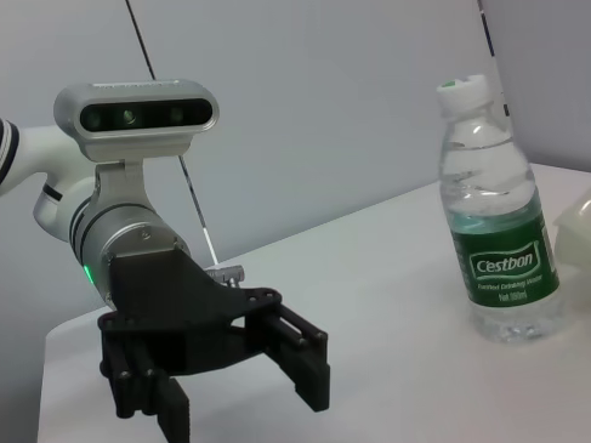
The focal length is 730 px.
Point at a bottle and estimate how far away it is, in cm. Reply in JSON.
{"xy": [489, 197], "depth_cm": 47.3}
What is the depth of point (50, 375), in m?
0.716
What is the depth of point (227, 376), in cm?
58.9
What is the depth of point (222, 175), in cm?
89.0
